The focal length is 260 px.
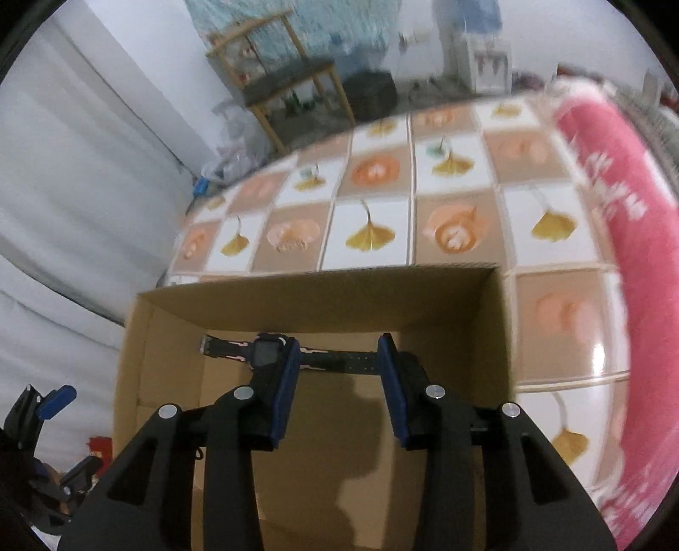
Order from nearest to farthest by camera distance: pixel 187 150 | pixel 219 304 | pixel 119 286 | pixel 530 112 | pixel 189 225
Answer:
pixel 219 304 → pixel 530 112 → pixel 189 225 → pixel 119 286 → pixel 187 150

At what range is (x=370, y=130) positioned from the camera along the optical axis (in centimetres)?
35.4

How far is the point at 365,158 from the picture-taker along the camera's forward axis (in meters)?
0.331

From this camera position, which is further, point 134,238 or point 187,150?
point 187,150

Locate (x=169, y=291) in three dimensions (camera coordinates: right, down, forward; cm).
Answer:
(-14.1, 1.0, 18.9)

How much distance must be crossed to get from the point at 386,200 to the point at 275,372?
0.243 meters

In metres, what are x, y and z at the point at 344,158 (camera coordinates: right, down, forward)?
(0.012, -0.176, 0.349)

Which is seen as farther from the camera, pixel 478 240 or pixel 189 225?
pixel 189 225

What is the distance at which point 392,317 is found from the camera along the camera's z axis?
185 millimetres

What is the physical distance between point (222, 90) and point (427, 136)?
1635 mm

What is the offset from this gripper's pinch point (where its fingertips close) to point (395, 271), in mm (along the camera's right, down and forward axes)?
(27, -41, -5)

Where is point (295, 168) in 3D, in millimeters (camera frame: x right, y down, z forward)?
(-65, -176, 384)

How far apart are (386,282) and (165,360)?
24.3 cm

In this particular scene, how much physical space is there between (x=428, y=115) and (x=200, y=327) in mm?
425

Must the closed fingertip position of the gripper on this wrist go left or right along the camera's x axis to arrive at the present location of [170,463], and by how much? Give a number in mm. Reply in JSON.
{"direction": "left", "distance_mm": 43}

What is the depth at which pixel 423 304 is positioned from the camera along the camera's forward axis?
6.28 inches

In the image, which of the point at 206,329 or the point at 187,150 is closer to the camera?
the point at 206,329

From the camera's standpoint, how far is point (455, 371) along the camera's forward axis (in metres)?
0.185

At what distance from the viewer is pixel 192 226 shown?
0.420 m

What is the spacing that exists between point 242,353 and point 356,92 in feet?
3.979

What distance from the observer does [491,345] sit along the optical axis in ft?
0.400

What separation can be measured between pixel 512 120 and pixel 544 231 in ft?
0.596

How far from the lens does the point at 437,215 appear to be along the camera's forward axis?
24.8 centimetres

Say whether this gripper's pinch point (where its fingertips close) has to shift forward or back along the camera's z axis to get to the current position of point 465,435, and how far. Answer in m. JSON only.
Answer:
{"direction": "back", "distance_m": 0.074}

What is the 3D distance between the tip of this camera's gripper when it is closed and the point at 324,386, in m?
0.107

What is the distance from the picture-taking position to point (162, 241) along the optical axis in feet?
3.969

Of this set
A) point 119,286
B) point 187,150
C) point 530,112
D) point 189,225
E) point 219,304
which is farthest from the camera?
point 187,150
